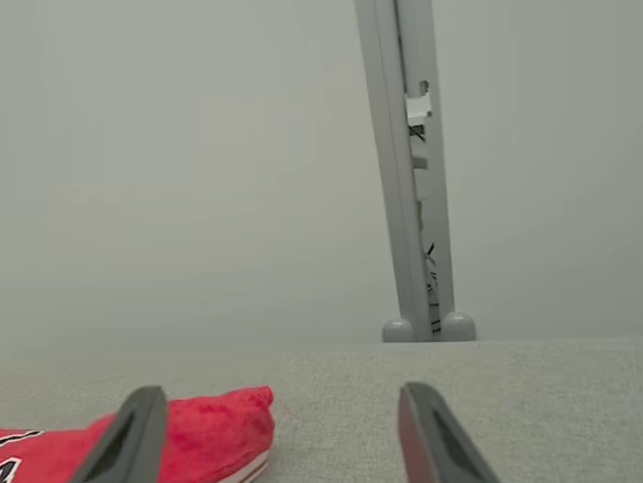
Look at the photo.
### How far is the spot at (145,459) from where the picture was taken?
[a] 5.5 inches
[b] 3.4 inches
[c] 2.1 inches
[b] 3.4 inches

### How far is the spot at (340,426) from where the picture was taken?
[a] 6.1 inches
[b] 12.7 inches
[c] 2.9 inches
[b] 12.7 inches

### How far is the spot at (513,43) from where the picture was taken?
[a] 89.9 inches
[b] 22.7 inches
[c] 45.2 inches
[b] 22.7 inches

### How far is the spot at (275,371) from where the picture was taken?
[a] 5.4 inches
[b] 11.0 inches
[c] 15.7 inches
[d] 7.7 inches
[c] 15.7 inches

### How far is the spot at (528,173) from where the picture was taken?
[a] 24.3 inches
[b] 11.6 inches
[a] 24.3 inches

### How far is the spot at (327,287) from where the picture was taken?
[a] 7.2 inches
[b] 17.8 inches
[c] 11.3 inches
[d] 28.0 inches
[d] 28.0 inches

